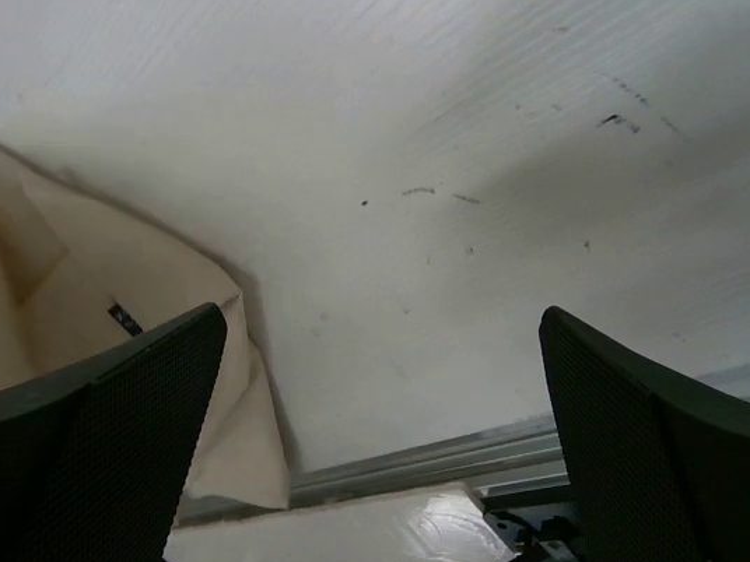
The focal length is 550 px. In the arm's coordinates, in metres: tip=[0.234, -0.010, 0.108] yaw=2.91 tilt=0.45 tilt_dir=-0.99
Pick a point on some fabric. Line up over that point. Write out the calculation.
Fabric: at (49, 257)
Where the gripper would land: (470, 166)
Error right in the picture ≈ -0.244 m
Error up in the picture ≈ -0.085 m
Picture right, in the arm's axes = (cos(yaw), sin(yaw)) = (cos(2.91), sin(2.91)) = (-0.973, 0.230)
Picture up, in the arm's axes = (-sin(yaw), cos(yaw)) = (-0.230, -0.973)
Move = error right · picture right + error up · picture up = -0.244 · (-0.973, 0.230) + (-0.085) · (-0.230, -0.973) = (0.257, 0.027) m
Target = tip + move = (0.234, -0.010) + (0.257, 0.027) = (0.491, 0.017) m
Distance to move = √(0.257² + 0.027²) = 0.258 m
Lined up to begin with (within 0.02 m)? 0.258 ≥ 0.02, so no
